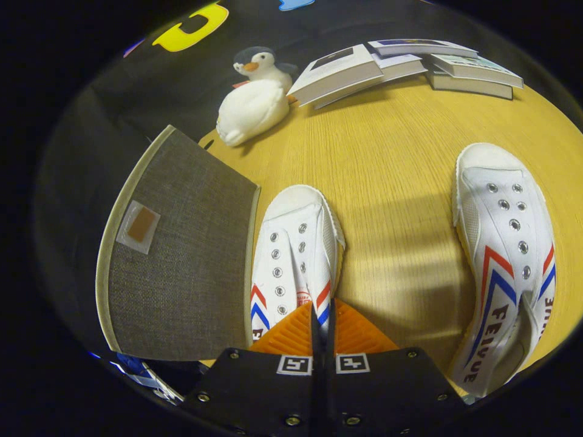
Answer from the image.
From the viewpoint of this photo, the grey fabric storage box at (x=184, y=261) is 7 inches away.
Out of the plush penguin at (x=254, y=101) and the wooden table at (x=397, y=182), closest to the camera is the wooden table.
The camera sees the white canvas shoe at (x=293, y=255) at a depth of 6 inches.
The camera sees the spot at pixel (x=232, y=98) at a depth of 13 inches.
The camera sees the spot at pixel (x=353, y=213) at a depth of 8 inches.
